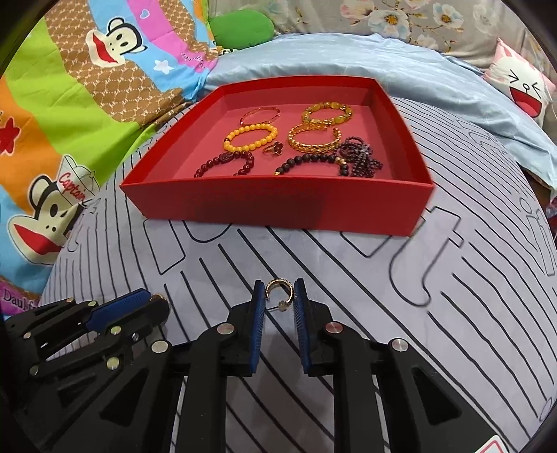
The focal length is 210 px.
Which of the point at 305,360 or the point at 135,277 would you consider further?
the point at 135,277

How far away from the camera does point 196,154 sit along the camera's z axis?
0.24m

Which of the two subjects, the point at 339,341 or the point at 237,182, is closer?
the point at 339,341

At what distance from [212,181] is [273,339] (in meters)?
0.10

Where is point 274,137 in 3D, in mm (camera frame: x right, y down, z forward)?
(-6, -111, 230)

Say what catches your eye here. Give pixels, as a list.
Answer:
- green plush (240, 29)
- bright cartoon-monkey blanket (70, 115)
- light blue quilt (400, 66)

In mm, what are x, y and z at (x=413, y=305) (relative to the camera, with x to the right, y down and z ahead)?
(83, 44, 111)

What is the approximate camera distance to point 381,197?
11.1cm

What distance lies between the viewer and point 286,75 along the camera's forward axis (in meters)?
0.38

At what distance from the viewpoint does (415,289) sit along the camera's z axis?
0.380 feet

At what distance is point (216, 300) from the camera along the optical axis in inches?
5.36

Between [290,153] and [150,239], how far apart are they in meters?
0.16

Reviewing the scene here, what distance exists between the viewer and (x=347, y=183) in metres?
0.11

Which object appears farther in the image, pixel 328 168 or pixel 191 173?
pixel 191 173

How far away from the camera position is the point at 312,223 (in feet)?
0.48

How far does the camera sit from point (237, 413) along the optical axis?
0.09 metres

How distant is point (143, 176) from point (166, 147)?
47mm

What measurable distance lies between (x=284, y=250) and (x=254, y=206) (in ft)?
0.12
